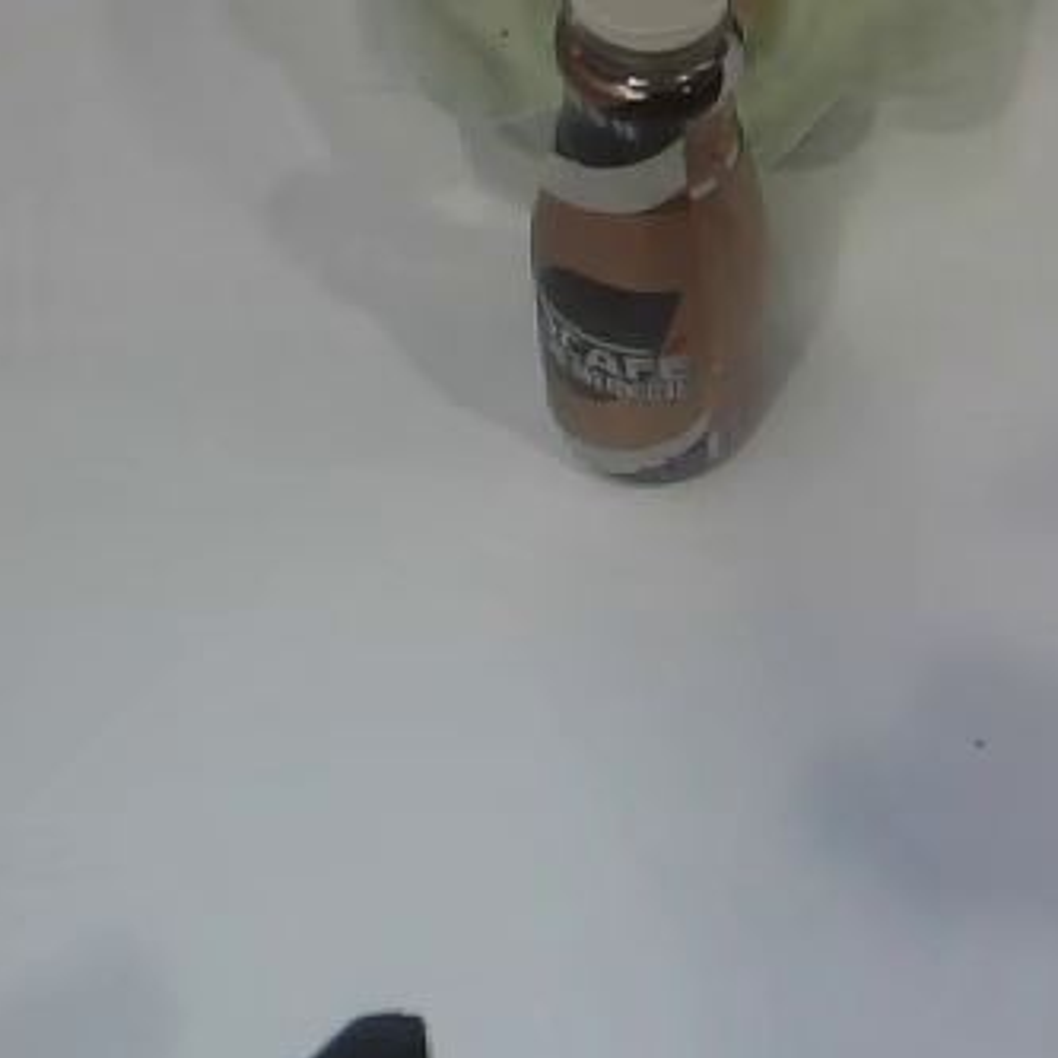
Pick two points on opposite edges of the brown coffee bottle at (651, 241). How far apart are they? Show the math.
Physical span ≈ 5.2 cm
Edge pixels: (535, 241), (764, 241)
Span in the image = 764 - 535 = 229 px
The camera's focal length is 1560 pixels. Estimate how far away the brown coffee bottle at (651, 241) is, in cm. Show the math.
Depth = focal length * physical span / span in the image = 1560 * 5.2 / 229 = 35.4 cm
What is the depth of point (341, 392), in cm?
43.6
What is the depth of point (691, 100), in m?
0.312
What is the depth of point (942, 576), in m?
0.426
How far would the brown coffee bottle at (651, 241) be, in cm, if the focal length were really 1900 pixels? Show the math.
Depth = focal length * physical span / span in the image = 1900 * 5.2 / 229 = 43.1 cm
